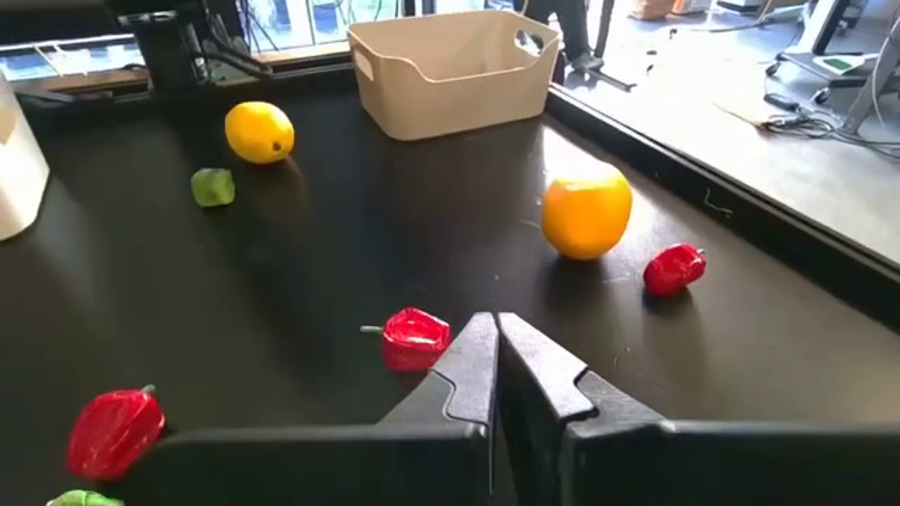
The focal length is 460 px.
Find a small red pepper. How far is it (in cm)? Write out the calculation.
Pixel: (414, 332)
Edges: (383, 356), (437, 319)
Apparent size = √((437 − 383)² + (356 − 319)²) = 65 px
Physical size ≈ 3.3 cm
Depth = focal length × physical size / apparent size = 460 × 3.3 / 65 = 23.4 cm
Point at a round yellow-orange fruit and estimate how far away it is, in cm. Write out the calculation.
Pixel: (258, 121)
Edges: (225, 132), (293, 132)
Apparent size = 293 − 225 = 68 px
Physical size ≈ 5.6 cm
Depth = focal length × physical size / apparent size = 460 × 5.6 / 68 = 37.9 cm
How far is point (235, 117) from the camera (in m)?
0.381
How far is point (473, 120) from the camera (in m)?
0.451
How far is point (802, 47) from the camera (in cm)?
318.0
